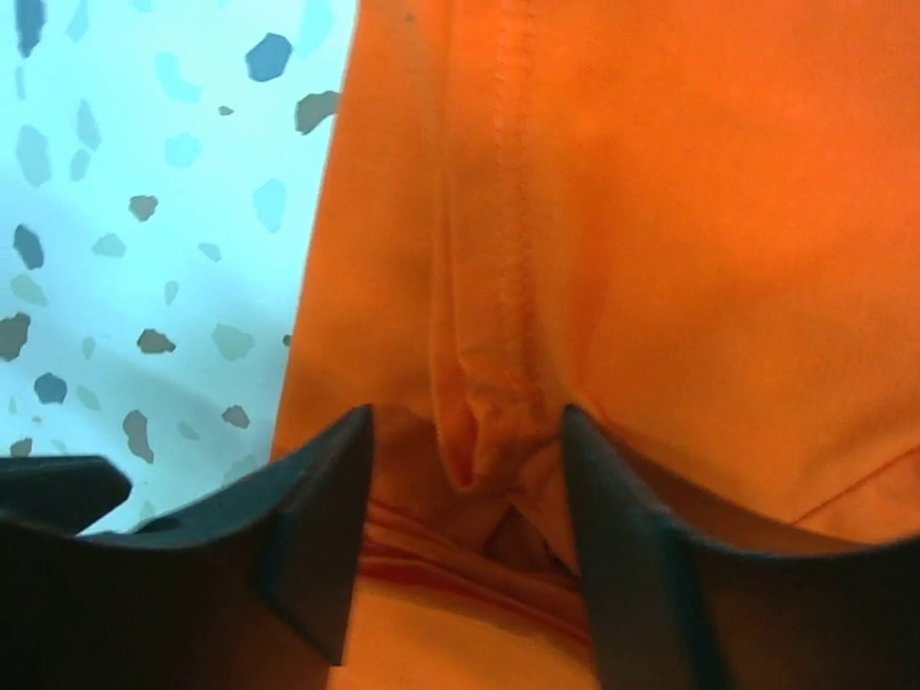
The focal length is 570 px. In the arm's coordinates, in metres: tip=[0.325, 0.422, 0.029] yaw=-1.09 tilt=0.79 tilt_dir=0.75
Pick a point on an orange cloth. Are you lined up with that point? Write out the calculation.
Orange cloth: at (637, 212)
Where the gripper would land if lowered vertically: (466, 421)
Offset right in the picture ≈ 0.042 m
Offset up in the picture ≈ 0.053 m
Picture right, in the arm's axes = (cos(yaw), sin(yaw)) = (cos(-1.09), sin(-1.09)) = (0.462, -0.887)
Picture up, in the arm's axes = (-sin(yaw), cos(yaw)) = (0.887, 0.462)
Move = offset right · picture right + offset up · picture up = 0.042 · (0.462, -0.887) + 0.053 · (0.887, 0.462) = (0.066, -0.013) m
New position = tip + move = (0.325, 0.422) + (0.066, -0.013) = (0.391, 0.409) m
Length of the move = √(0.066² + (-0.013)²) = 0.067 m
Lined up (within 0.02 m)? 0.067 ≥ 0.02, so no
